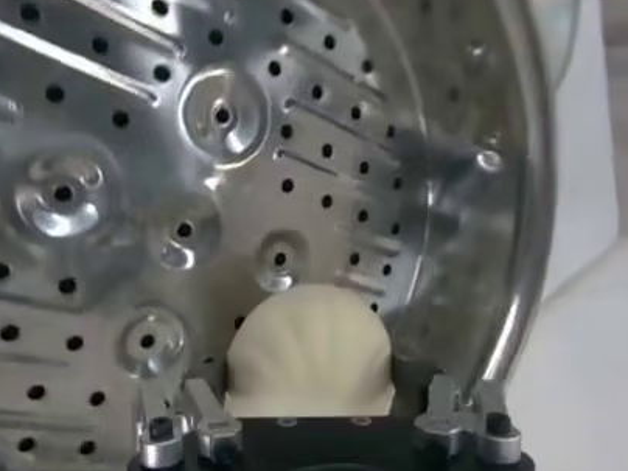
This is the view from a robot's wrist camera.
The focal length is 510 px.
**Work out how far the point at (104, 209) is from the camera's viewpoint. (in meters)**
0.202

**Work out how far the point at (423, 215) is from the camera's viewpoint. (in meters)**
0.292

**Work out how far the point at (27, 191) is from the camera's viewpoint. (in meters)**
0.186

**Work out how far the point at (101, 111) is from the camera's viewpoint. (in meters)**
0.195

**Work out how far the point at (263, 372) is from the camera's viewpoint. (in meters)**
0.226

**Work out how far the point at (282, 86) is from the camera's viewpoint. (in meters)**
0.233

